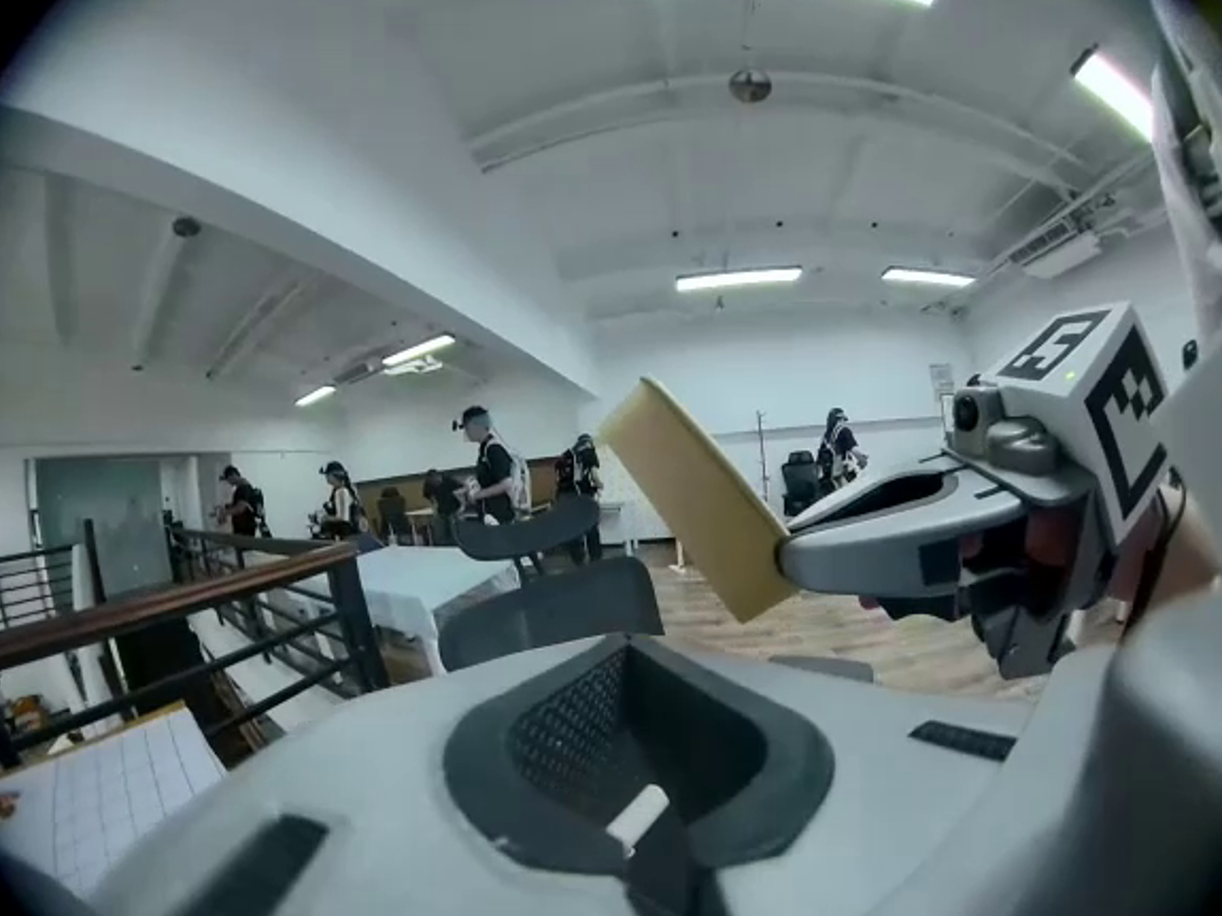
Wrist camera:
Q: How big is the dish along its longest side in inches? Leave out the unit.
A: 5.5
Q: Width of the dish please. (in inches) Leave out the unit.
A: 1.8
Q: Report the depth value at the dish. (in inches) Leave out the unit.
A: 6.5
